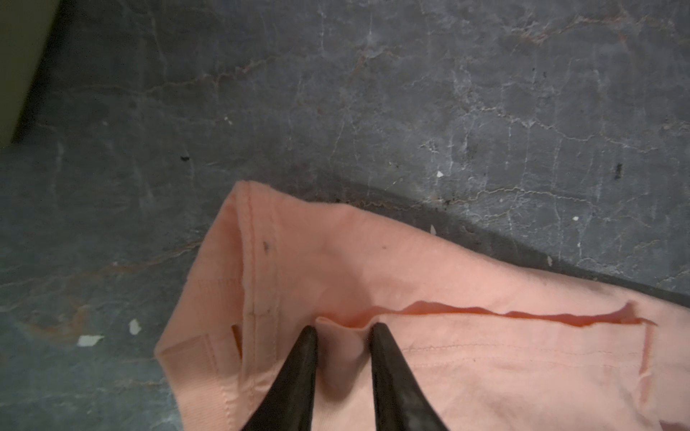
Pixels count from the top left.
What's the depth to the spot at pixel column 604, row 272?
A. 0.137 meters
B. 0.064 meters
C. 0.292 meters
A.

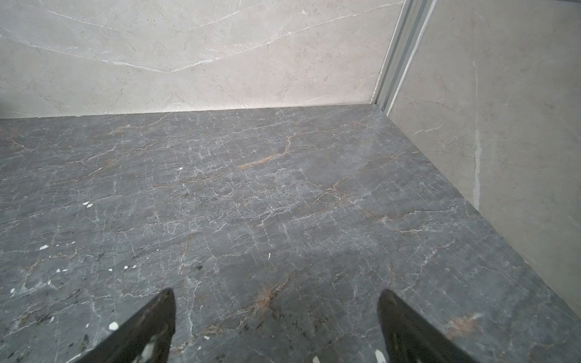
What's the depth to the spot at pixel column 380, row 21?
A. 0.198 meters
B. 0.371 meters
B.

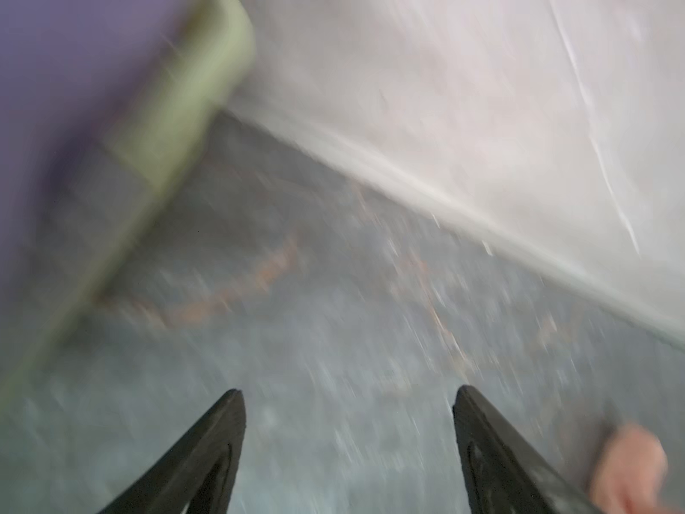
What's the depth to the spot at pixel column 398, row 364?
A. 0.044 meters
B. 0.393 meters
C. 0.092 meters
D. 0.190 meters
D.

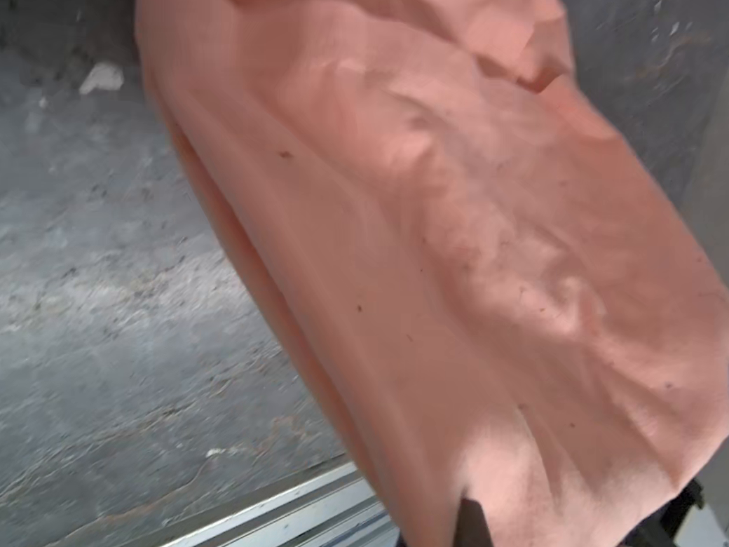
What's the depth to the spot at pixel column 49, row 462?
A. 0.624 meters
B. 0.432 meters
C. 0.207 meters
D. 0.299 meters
C.

